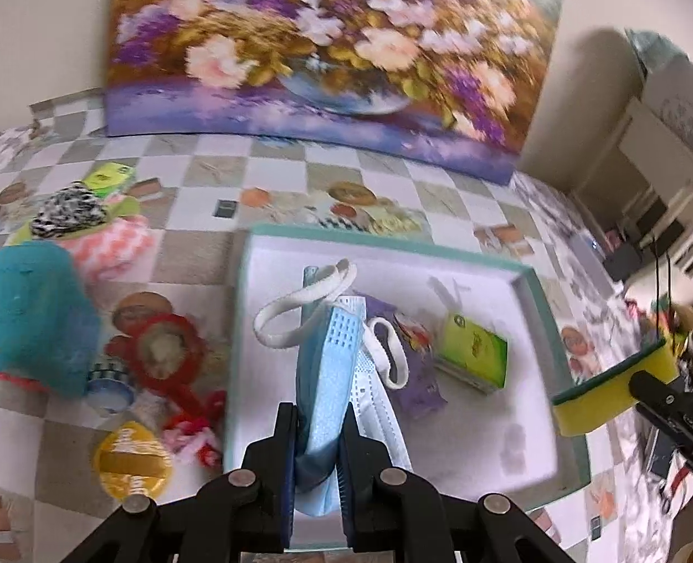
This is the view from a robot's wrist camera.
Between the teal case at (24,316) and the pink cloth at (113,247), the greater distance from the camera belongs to the pink cloth.
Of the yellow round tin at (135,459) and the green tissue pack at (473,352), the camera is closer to the yellow round tin.
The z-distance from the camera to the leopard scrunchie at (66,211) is 0.19m.
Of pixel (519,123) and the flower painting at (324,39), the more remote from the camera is pixel (519,123).
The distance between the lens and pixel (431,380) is 0.24m.
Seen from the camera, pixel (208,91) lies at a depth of 0.35m.
